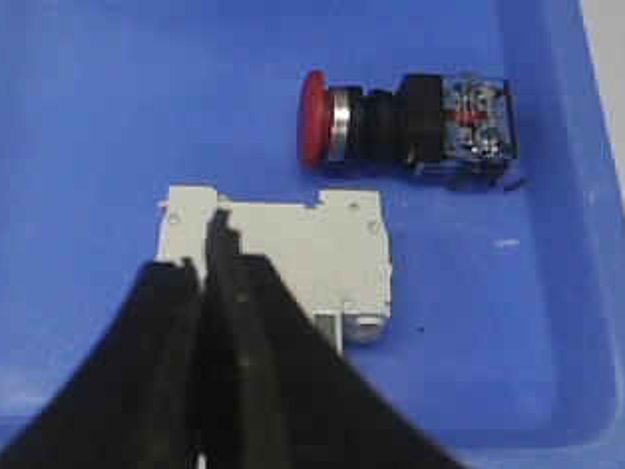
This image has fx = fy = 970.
depth of pixel (508, 136): 0.360 m
deeper object, pixel (486, 416) vs pixel (371, 28): Pixel (371, 28)
viewer distance to pixel (407, 412): 0.348 m
direct distance pixel (486, 416)–pixel (361, 203): 0.083 m
pixel (361, 203) distance to camera: 0.335 m
